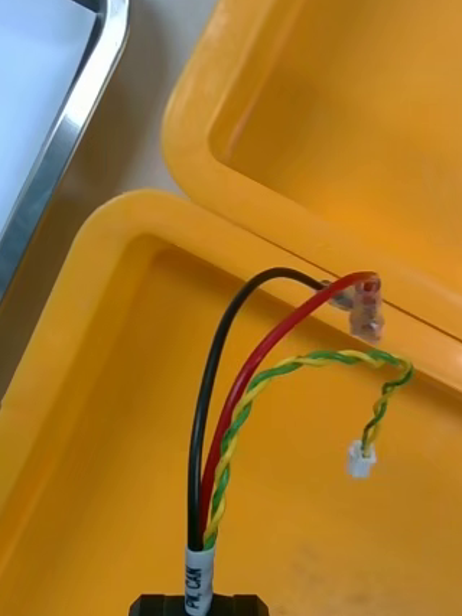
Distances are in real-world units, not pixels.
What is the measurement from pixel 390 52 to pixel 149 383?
0.177 metres

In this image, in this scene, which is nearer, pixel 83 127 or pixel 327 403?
pixel 83 127

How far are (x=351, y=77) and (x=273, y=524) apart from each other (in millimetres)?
204

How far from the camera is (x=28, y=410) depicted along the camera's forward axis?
0.638 feet

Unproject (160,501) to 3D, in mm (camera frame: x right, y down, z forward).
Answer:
(-33, 93, 267)

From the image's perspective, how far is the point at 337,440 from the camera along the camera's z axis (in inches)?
10.43

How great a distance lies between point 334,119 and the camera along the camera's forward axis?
9.82 inches

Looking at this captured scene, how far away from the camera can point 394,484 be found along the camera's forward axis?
0.878ft

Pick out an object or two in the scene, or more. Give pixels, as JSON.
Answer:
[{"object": "red-and-yellow cable", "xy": [223, 450]}]

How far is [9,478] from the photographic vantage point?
0.197 m

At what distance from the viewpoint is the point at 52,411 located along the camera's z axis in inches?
7.85

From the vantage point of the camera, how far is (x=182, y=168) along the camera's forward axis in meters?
0.187

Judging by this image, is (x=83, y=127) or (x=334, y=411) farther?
(x=334, y=411)

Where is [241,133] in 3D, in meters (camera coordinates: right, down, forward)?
(0.004, -0.075, 0.249)

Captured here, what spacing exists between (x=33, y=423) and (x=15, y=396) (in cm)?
1.2

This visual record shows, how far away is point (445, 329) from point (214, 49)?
11.9cm

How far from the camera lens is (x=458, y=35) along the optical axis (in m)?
0.246

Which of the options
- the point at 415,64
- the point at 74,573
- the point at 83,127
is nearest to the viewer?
the point at 83,127
